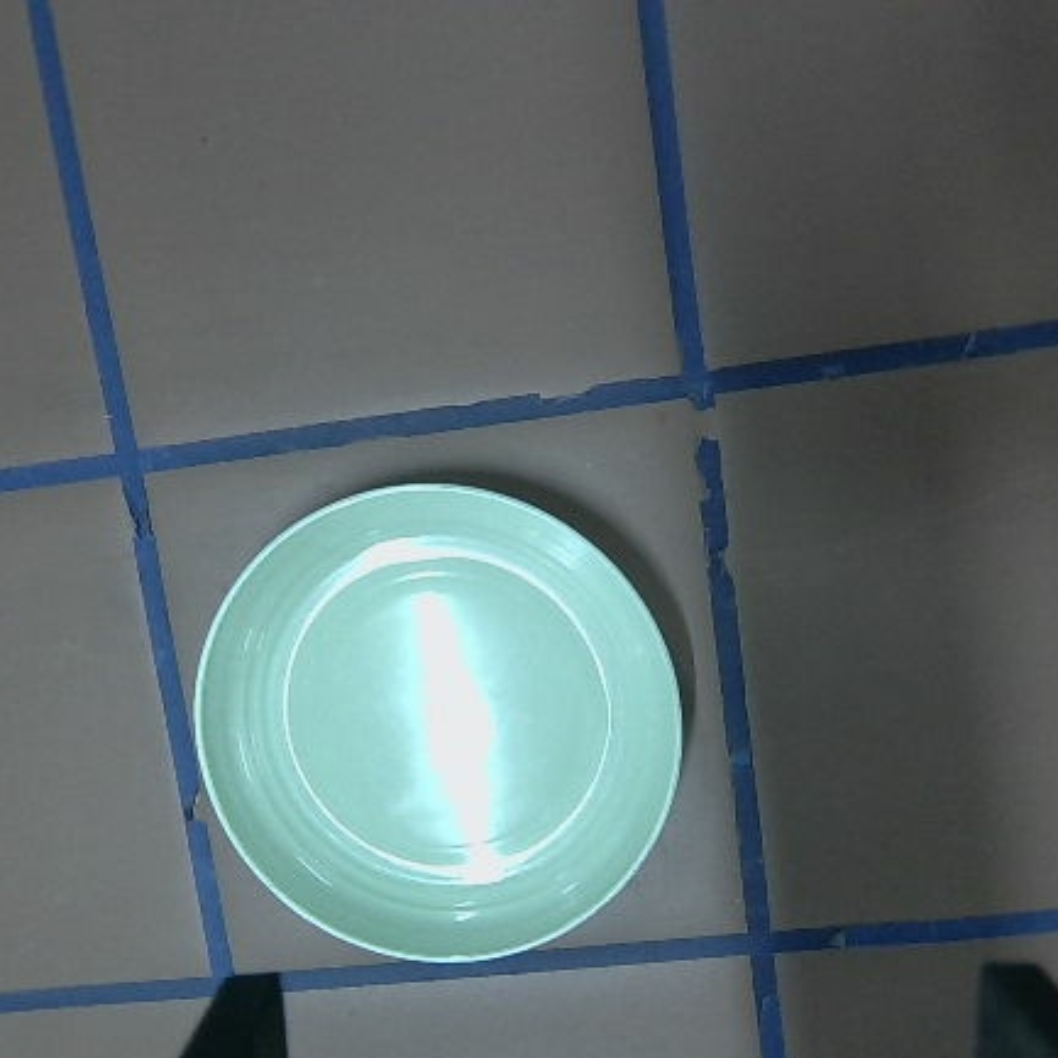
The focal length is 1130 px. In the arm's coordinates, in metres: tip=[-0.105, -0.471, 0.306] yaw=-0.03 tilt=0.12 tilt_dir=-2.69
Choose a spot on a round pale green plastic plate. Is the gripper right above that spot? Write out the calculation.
Round pale green plastic plate: pixel (438, 697)
Going straight down, the gripper lands at: (641, 613)
Offset right in the picture ≈ -0.086 m
Offset up in the picture ≈ -0.039 m
Picture right, in the arm's axes = (cos(yaw), sin(yaw)) = (cos(-0.03), sin(-0.03)) = (1.000, -0.030)
Picture up, in the arm's axes = (-sin(yaw), cos(yaw)) = (0.030, 1.000)
Move = offset right × picture right + offset up × picture up = -0.086 × (1.000, -0.030) + (-0.039) × (0.030, 1.000) = (-0.087, -0.036) m
Target = tip + move = (-0.105, -0.471) + (-0.087, -0.036) = (-0.192, -0.507) m
Length of the move = √((-0.087)² + (-0.036)²) = 0.094 m
Lined up (within 0.02 m)? 0.094 ≥ 0.02, so no
